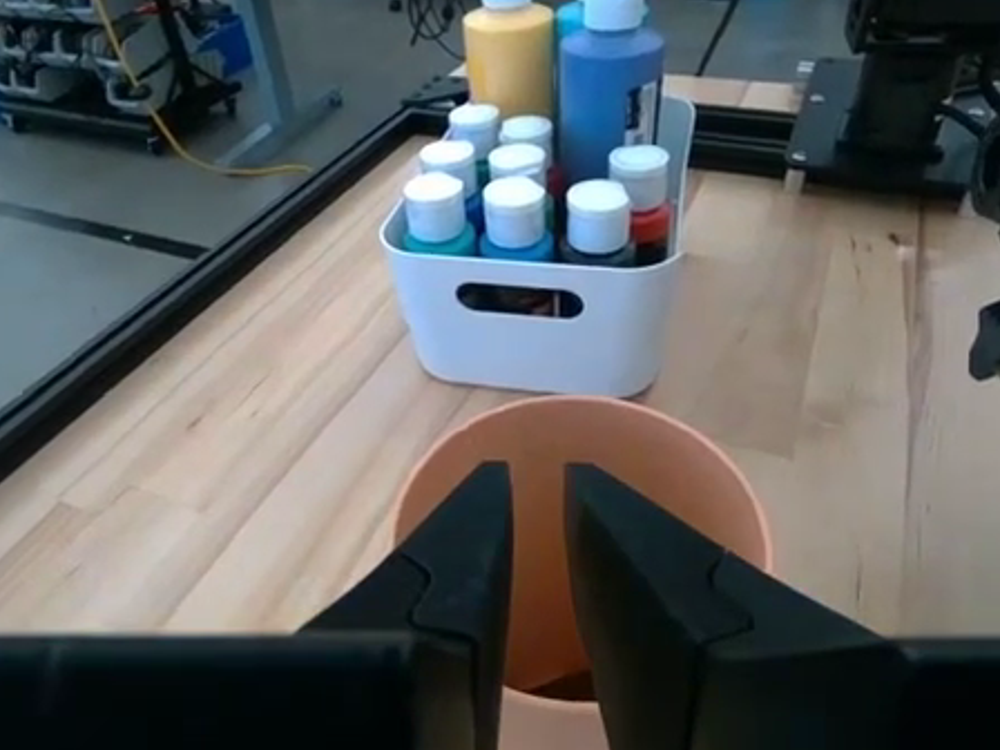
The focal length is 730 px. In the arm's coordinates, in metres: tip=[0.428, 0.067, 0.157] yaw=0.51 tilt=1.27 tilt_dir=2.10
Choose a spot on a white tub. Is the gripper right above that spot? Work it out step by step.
White tub: at (536, 327)
Where the gripper would land: below the image
Gap right in the image ≈ 0.012 m
Gap up in the image ≈ 0.200 m
Image right, in the arm's axes = (cos(yaw), sin(yaw)) = (cos(0.51), sin(0.51)) = (0.873, 0.488)
Image up, in the arm's axes = (-sin(yaw), cos(yaw)) = (-0.488, 0.873)
Move = gap right · image right + gap up · image up = 0.012 · (0.873, 0.488) + 0.200 · (-0.488, 0.873) = (-0.087, 0.180) m
Target = tip + move = (0.428, 0.067) + (-0.087, 0.180) = (0.341, 0.247) m
Length of the move = √((-0.087)² + 0.180²) = 0.200 m
Lined up (within 0.02 m)? 0.200 ≥ 0.02, so no
